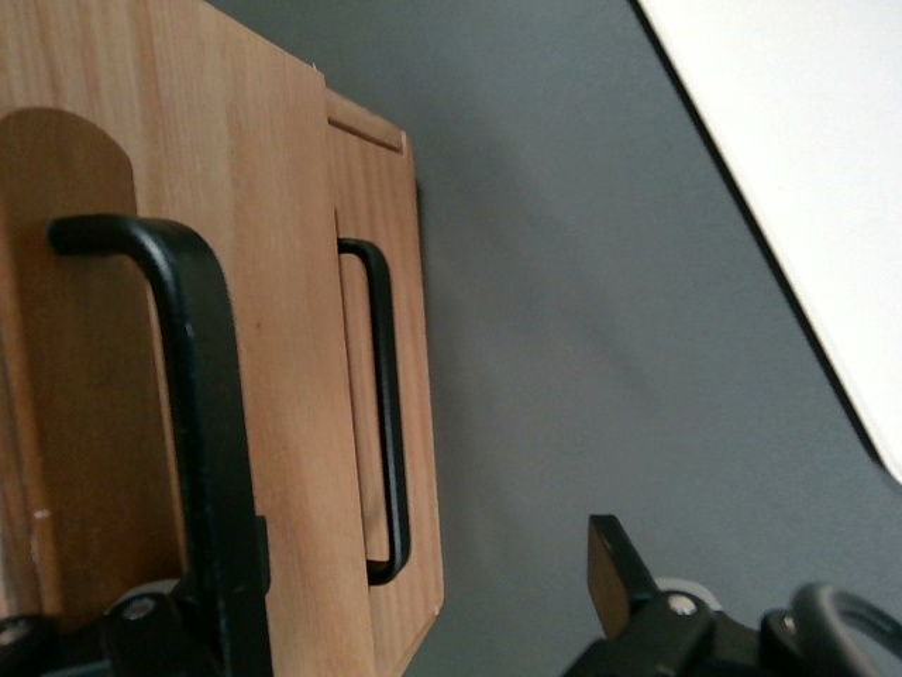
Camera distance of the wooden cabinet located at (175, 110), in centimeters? 14.6 cm.
